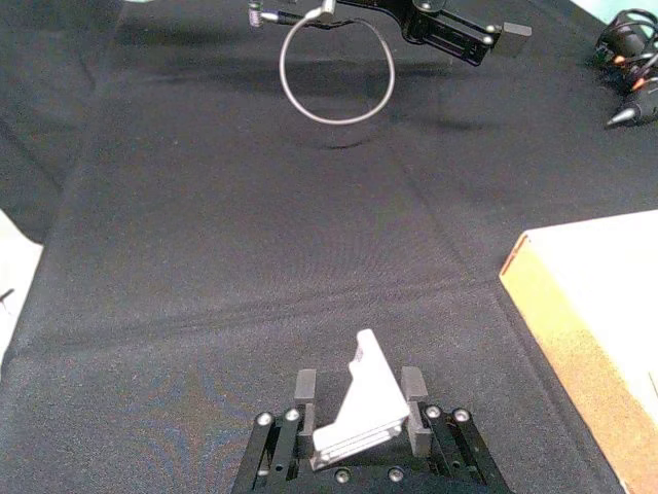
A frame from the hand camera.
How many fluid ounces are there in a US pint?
There are 16 US fluid ounces in a US pint.
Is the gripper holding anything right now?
Yes, it has a white, roughly triangular piece between its jaws.
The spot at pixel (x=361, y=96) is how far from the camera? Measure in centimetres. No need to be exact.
37 centimetres
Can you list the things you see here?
Gripper, white triangular piece, black cloth, box, looped grey cable, black mechanical arm, black tool with a pointed metal tip
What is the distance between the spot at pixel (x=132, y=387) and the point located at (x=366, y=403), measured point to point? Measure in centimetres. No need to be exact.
12 centimetres
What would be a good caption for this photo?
A robot gripper holds a small white part above a table covered in black cloth.
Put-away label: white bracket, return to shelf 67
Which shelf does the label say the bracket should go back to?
Shelf 67
